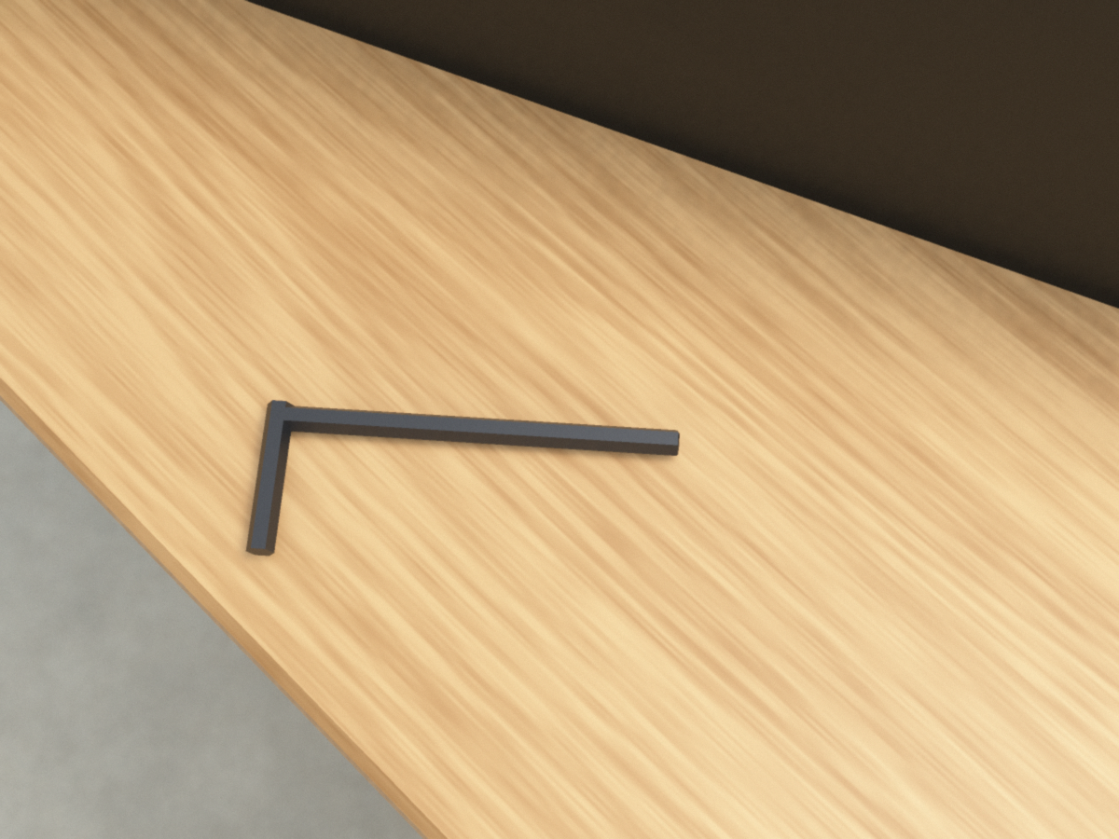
whats closer to the camera the surface at (1084, 28) or the surface at (490, 432)
[A] the surface at (1084, 28)
[B] the surface at (490, 432)
[A] the surface at (1084, 28)

Determine whether the hex key seen at (421, 429) is positioned at a distance of less than 30cm from the camera.
[A] No
[B] Yes
[B] Yes

What's the depth of the surface at (739, 172) in this frame?
[A] 55.7cm
[B] 119.8cm
[C] 25.9cm
[C] 25.9cm

how much farther is the surface at (129, 719) compared to the surface at (595, 64)
[A] 38.1cm
[B] 64.3cm
[B] 64.3cm

